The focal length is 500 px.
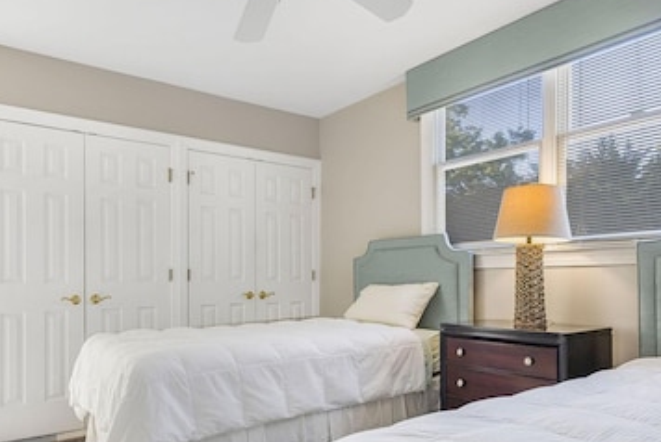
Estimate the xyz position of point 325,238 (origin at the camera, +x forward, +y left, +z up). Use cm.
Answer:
(480, 7, -19)

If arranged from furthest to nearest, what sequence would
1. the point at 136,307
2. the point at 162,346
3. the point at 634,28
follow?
the point at 136,307 > the point at 634,28 > the point at 162,346

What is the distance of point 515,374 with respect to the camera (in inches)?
99.8

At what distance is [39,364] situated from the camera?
124 inches

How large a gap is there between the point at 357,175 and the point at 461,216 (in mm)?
1158

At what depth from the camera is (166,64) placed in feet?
12.2

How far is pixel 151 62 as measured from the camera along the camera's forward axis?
145 inches

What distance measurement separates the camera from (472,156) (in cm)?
365

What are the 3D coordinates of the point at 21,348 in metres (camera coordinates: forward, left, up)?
(3.09, 2.06, -0.84)

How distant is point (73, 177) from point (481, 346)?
9.51 ft

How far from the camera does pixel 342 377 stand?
105 inches

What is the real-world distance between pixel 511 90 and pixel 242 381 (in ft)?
8.30

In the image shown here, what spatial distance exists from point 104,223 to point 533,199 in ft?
9.26

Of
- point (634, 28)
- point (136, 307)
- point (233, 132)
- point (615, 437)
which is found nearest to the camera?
point (615, 437)

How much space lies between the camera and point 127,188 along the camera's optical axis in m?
3.69

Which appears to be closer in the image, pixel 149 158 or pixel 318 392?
pixel 318 392

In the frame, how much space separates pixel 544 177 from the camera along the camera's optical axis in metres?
3.20

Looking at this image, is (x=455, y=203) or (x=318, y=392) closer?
(x=318, y=392)

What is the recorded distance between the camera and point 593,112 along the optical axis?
3.05 metres

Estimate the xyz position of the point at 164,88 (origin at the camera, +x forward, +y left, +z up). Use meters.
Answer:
(4.03, 1.34, 1.03)

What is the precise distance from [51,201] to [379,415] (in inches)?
103

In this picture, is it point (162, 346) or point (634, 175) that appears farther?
point (634, 175)

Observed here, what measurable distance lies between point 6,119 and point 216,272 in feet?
5.98
